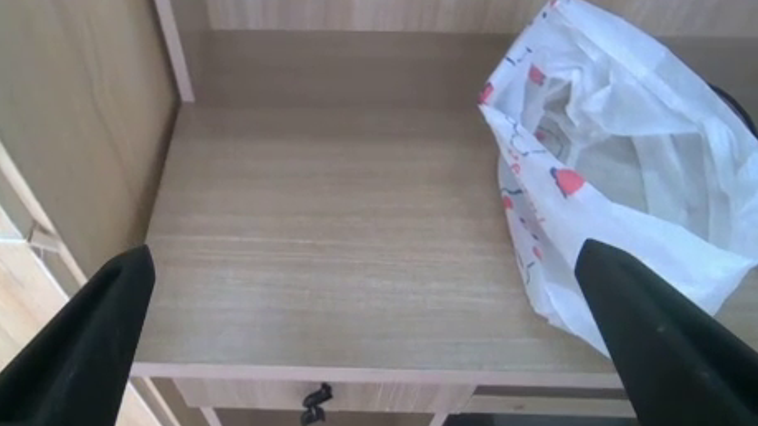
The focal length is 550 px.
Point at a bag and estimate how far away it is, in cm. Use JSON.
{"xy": [633, 167], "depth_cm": 55.0}
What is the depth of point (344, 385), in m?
0.504
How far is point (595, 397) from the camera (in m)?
0.519
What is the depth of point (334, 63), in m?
0.650
